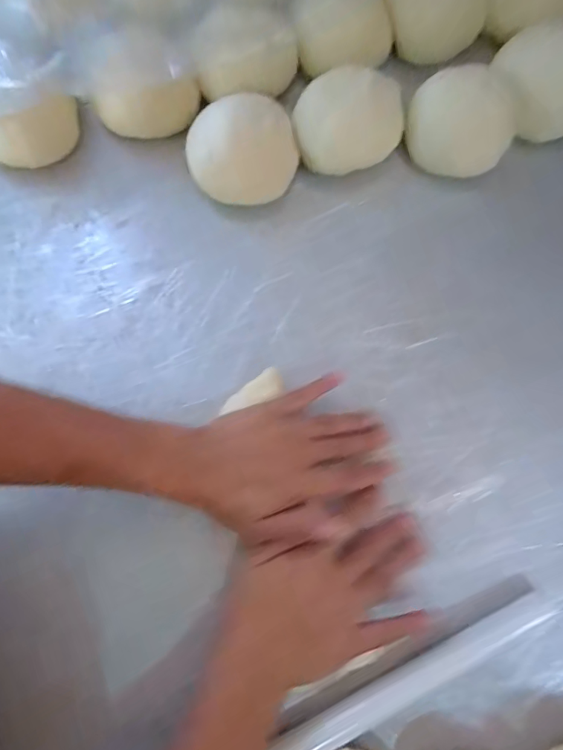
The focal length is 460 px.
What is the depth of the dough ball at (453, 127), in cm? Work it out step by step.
Endpoints: (462, 64), (462, 178)
True size ≈ 10.1 cm
Size in pixels = 178 − 64 = 114 px
Distance from the camera = focal length × true size ÷ size in pixels = 460 × 10.1 ÷ 114 = 40.8 cm
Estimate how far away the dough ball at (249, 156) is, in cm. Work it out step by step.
Endpoints: (185, 153), (299, 153)
True size ≈ 9.9 cm
Size in pixels = 299 − 185 = 114 px
Distance from the camera = focal length × true size ÷ size in pixels = 460 × 9.9 ÷ 114 = 39.9 cm
